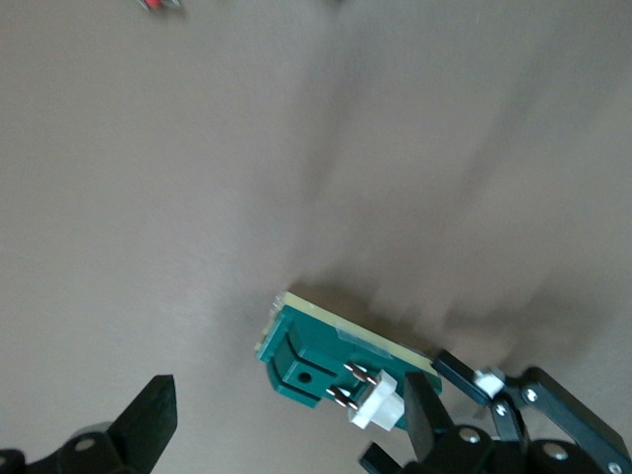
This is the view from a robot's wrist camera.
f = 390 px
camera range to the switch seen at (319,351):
22.9 centimetres
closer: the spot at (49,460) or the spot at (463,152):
The spot at (49,460)
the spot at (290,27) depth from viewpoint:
20.7 centimetres
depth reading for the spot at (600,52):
20.4 centimetres
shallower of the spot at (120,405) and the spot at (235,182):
The spot at (235,182)
